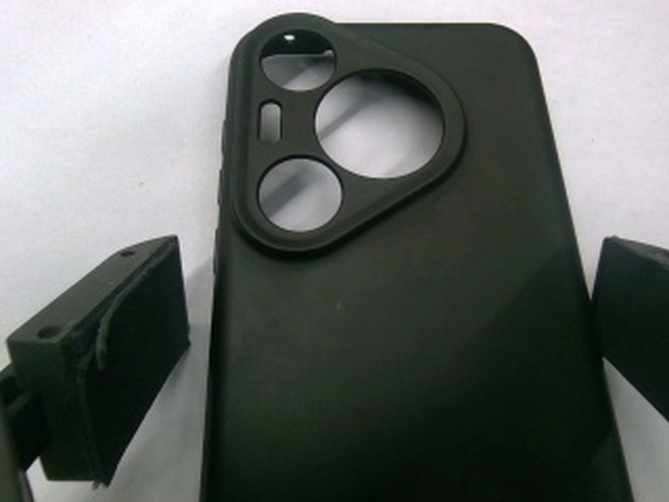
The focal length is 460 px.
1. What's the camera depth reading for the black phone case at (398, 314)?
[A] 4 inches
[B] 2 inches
[A]
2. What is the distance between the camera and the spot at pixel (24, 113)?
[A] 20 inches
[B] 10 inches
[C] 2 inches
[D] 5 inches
[D]
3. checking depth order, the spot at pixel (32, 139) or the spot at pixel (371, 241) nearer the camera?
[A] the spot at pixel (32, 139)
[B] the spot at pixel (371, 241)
[B]
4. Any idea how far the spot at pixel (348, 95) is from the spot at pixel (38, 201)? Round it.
3 inches
